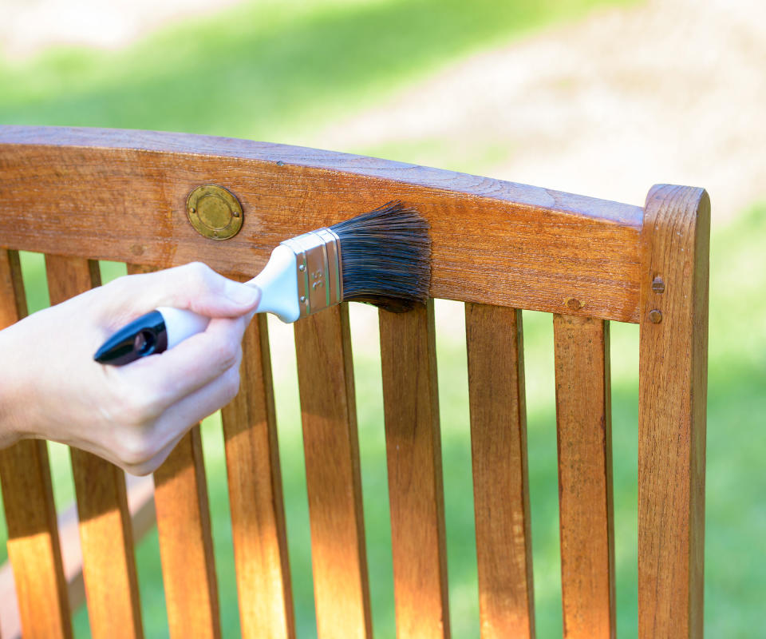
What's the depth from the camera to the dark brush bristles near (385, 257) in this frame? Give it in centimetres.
89.9 centimetres from the camera.

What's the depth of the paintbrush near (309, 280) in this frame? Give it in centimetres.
87.3 centimetres from the camera.

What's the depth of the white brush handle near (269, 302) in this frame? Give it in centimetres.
85.8 centimetres from the camera.

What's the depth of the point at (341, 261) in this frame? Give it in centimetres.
88.7 centimetres from the camera.

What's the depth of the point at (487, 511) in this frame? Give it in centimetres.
93.6 centimetres from the camera.

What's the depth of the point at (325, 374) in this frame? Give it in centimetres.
95.3 centimetres from the camera.

